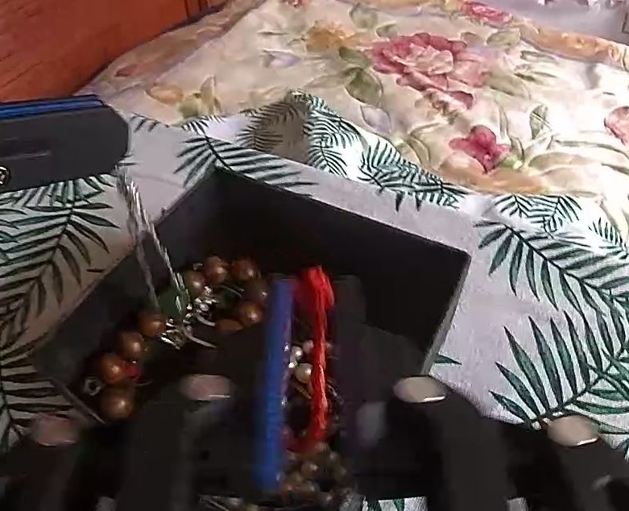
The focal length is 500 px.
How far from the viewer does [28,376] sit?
0.737 feet

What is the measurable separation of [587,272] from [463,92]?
733mm

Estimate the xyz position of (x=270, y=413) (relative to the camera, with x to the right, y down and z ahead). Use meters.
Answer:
(-0.007, 0.028, 0.083)

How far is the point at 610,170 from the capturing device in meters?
0.720

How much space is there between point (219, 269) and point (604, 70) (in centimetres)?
108.7

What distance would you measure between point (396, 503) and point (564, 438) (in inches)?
5.29

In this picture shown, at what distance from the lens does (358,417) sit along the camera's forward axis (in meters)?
0.081

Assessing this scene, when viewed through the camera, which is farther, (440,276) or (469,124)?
(469,124)

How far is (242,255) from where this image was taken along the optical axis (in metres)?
0.254

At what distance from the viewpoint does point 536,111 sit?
33.17 inches

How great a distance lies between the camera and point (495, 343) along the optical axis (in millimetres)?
228

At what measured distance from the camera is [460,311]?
9.57 inches

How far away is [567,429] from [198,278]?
7.11 inches

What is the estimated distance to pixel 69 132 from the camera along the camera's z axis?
10.8cm

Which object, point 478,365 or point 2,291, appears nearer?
point 478,365

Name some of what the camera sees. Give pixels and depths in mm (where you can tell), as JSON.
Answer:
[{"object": "black open-topped square box", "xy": [379, 247], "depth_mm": 208}, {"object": "thin silver chain", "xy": [142, 227]}, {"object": "red cord bracelet", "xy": [319, 344]}]

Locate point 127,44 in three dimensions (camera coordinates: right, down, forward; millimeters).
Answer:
(-457, -495, 1060)

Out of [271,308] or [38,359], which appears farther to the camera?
[38,359]
